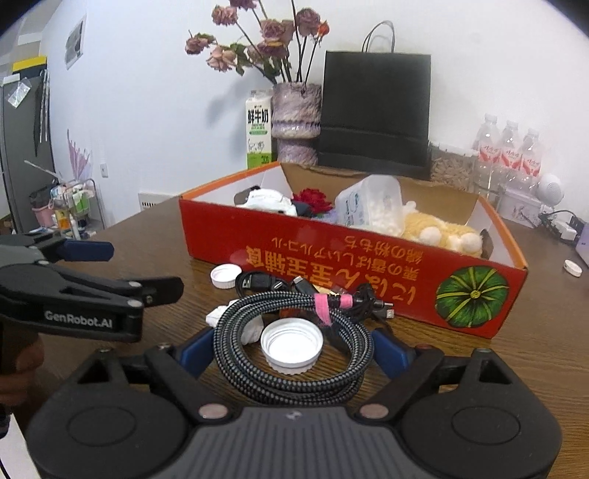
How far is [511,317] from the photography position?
210 mm

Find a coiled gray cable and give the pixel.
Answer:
(291, 391)

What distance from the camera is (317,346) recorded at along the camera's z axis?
0.174 meters

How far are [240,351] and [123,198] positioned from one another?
5.200ft

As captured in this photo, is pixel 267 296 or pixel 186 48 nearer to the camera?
pixel 267 296

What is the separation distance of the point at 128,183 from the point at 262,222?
137.9cm

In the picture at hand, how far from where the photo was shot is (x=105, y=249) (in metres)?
0.215

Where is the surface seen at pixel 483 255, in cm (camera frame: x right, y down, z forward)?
(20.6, -1.1, 24.8)

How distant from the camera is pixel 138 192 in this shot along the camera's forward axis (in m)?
1.215

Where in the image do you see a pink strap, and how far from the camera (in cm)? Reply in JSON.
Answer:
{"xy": [321, 308], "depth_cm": 16.4}

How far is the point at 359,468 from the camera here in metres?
0.038

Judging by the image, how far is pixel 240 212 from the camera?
0.778 ft

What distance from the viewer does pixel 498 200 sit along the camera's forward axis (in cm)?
46.8

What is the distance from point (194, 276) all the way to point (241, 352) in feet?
0.594

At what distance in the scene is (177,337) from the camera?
0.200m

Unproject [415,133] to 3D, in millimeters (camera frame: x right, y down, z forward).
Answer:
(263, -289, 508)

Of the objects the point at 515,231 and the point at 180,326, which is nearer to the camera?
the point at 180,326

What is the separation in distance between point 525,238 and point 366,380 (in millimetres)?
465

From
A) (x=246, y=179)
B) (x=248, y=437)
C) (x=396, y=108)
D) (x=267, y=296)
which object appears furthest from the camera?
(x=396, y=108)
